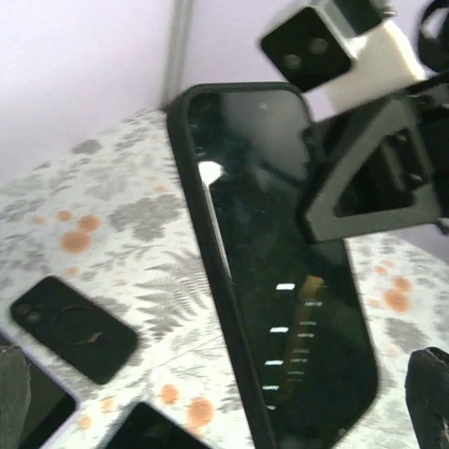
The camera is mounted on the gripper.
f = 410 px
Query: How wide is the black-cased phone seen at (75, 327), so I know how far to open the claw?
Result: Roughly 7.2 cm.
